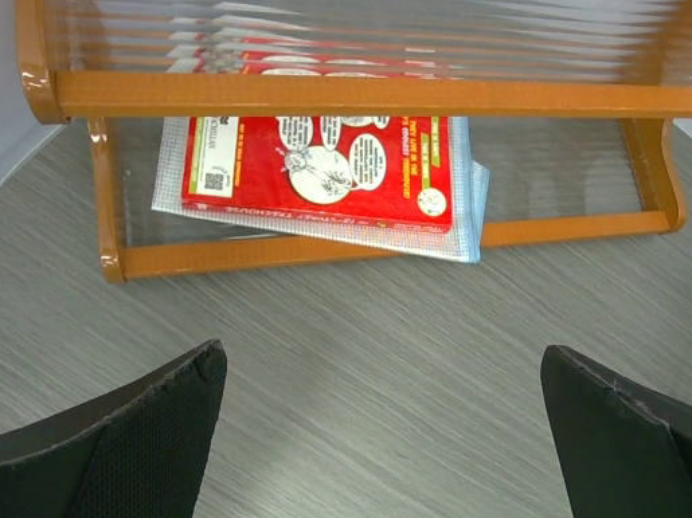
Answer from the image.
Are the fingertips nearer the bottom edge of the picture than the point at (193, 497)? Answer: No.
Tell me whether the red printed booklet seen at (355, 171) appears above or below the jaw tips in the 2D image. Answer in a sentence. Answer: The red printed booklet seen at (355, 171) appears above the jaw tips in the 2D image.
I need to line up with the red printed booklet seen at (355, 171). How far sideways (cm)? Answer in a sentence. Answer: Measured left/right from the fingertips, the red printed booklet seen at (355, 171) sits 2.8cm left.
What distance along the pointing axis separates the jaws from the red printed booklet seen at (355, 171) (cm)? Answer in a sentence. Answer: The forward distance from the fingertips along the gripper's axis to the red printed booklet seen at (355, 171) is 24.0cm.
